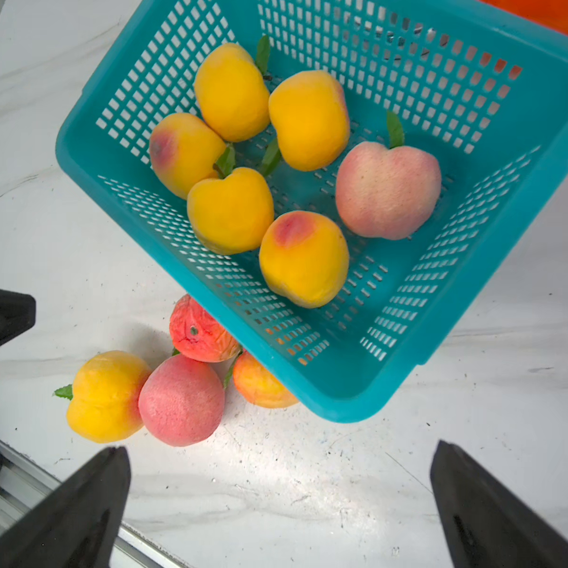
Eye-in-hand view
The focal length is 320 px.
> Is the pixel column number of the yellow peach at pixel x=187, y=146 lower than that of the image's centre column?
yes
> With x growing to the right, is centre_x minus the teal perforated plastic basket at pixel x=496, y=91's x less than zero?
yes
